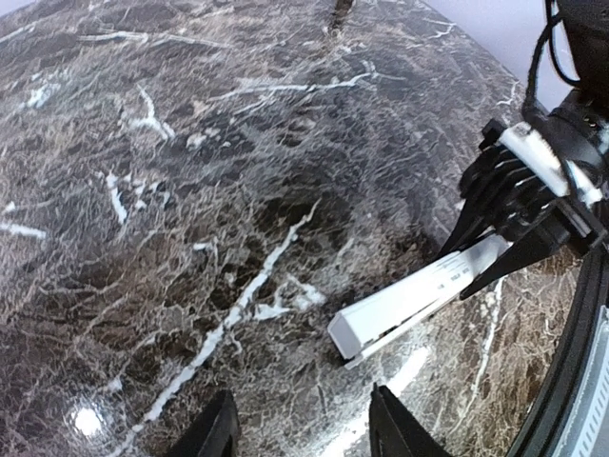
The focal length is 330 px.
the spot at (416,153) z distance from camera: 28 centimeters.
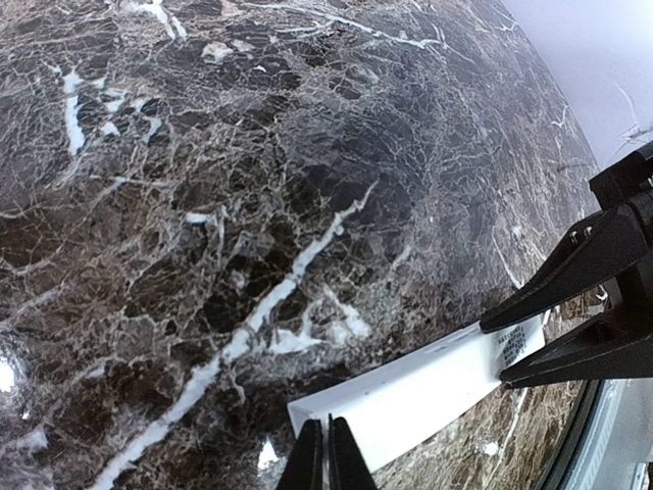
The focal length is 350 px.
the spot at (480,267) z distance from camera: 19 centimeters.
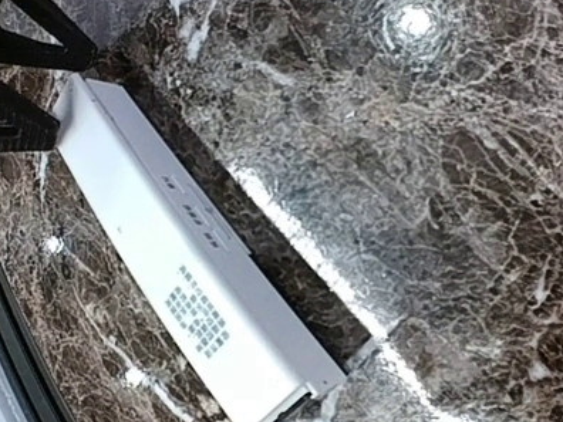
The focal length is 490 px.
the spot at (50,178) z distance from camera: 24 centimeters.
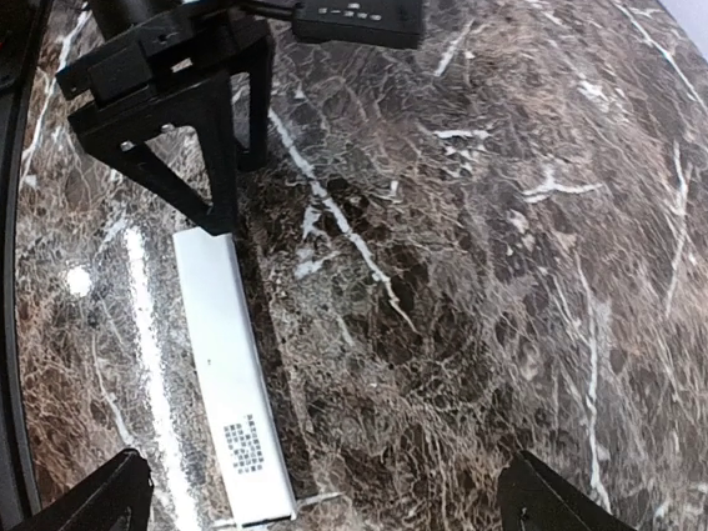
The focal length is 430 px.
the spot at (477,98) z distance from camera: 29 centimeters.
